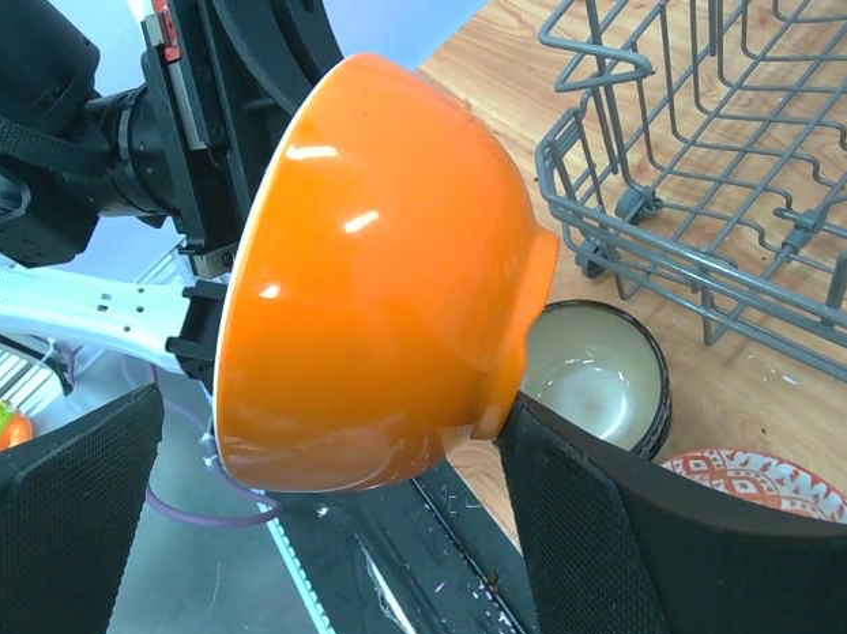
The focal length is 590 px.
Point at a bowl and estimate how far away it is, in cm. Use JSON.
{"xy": [398, 251], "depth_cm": 11.0}
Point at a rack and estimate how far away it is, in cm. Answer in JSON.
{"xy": [736, 155], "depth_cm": 46.7}
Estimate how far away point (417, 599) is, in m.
0.432
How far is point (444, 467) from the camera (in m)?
0.475
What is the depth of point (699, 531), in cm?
6.3
